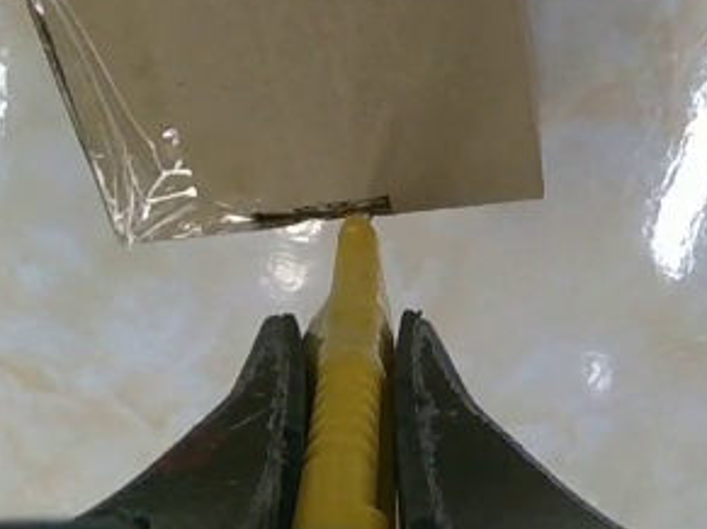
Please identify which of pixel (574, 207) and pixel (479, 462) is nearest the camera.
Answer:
Pixel (479, 462)
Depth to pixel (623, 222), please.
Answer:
About 9.4 inches
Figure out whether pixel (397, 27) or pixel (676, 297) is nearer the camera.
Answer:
Pixel (397, 27)
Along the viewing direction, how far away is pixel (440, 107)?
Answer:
About 7.5 inches
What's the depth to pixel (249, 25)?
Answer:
About 7.2 inches
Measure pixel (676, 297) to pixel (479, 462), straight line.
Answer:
About 6.7 inches
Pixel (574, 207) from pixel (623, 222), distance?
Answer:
About 0.5 inches
